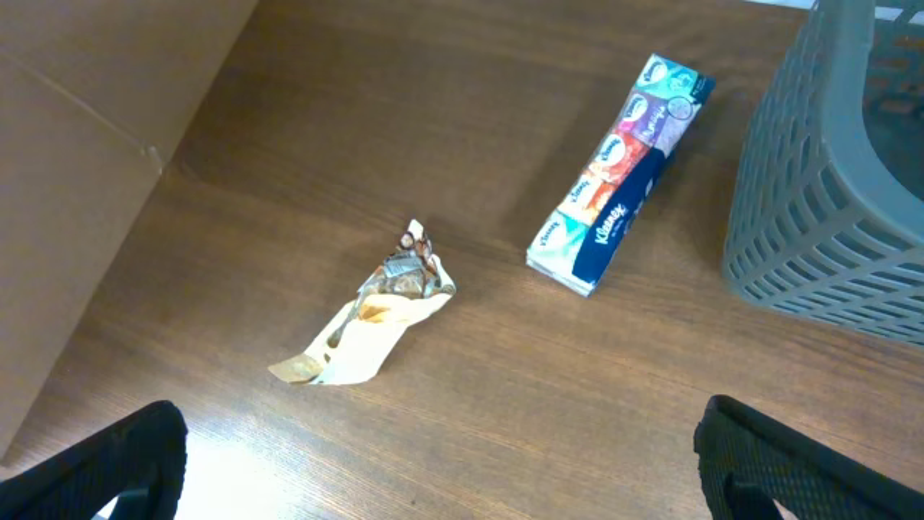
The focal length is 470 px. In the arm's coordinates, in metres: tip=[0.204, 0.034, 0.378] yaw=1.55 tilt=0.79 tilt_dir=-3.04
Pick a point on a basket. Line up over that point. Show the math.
Basket: pixel (823, 262)
Where the gripper would land: (509, 422)
Offset right in the picture ≈ 0.205 m
Offset up in the picture ≈ 0.097 m
Picture right, in the arm's axes = (cos(yaw), sin(yaw)) = (cos(1.55), sin(1.55)) = (0.021, 1.000)
Picture up, in the arm's axes = (-sin(yaw), cos(yaw)) = (-1.000, 0.021)
Move = offset right · picture right + offset up · picture up = 0.205 · (0.021, 1.000) + 0.097 · (-1.000, 0.021) = (-0.093, 0.207) m
Goal = tip + move = (0.204, 0.034) + (-0.093, 0.207) = (0.111, 0.241) m
Distance to move = √((-0.093)² + 0.207²) = 0.227 m
Lined up before moving (within 0.02 m)? 0.227 ≥ 0.02, so no
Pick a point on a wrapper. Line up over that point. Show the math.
Wrapper: pixel (409, 288)
Where the gripper would land: (509, 422)
Offset right in the picture ≈ -0.092 m
Offset up in the picture ≈ 0.122 m
Picture right, in the arm's axes = (cos(yaw), sin(yaw)) = (cos(1.55), sin(1.55)) = (0.021, 1.000)
Picture up, in the arm's axes = (-sin(yaw), cos(yaw)) = (-1.000, 0.021)
Move = offset right · picture right + offset up · picture up = -0.092 · (0.021, 1.000) + 0.122 · (-1.000, 0.021) = (-0.124, -0.089) m
Goal = tip + move = (0.204, 0.034) + (-0.124, -0.089) = (0.080, -0.055) m
Distance to move = √((-0.124)² + (-0.089)²) = 0.153 m
Lined up before moving (within 0.02 m)? 0.153 ≥ 0.02, so no
